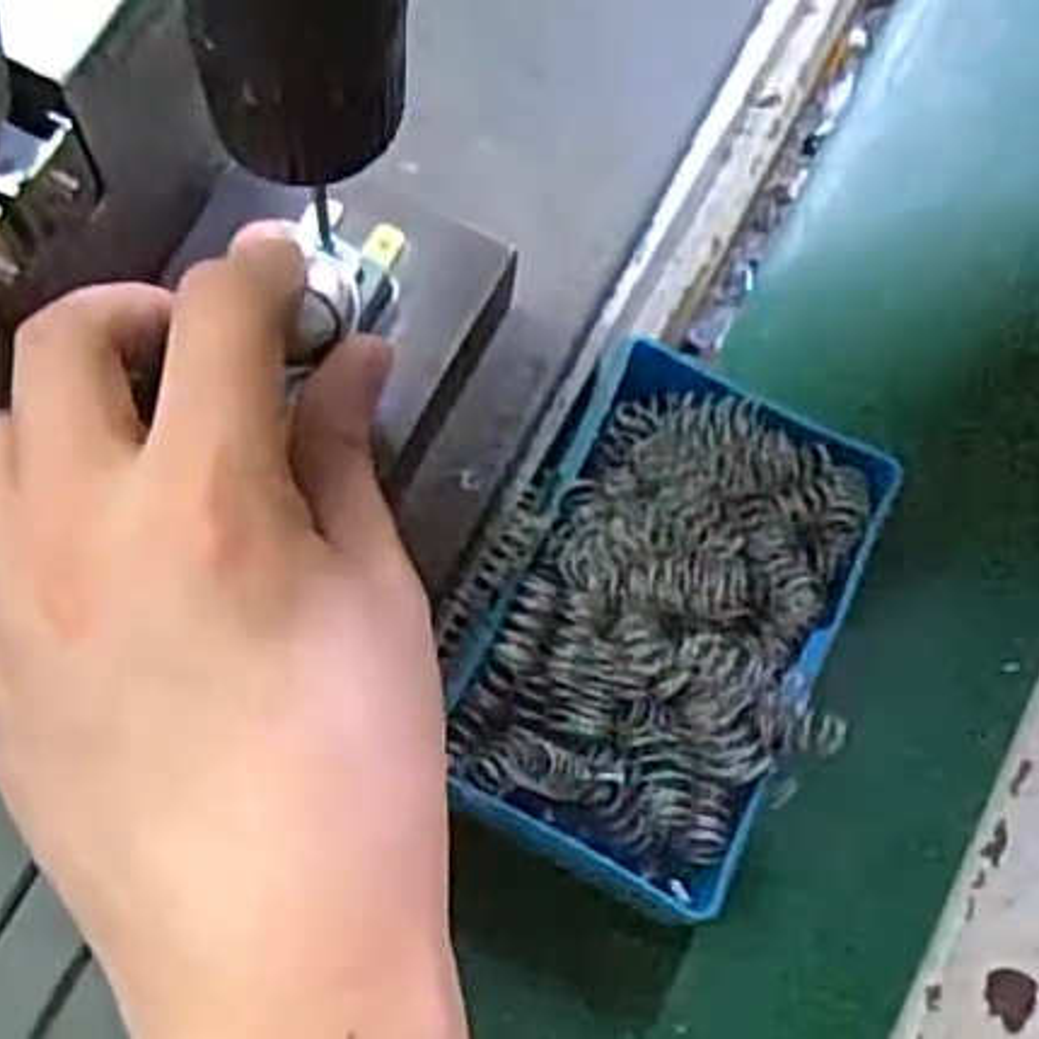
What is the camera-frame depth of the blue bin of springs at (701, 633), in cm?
30.4
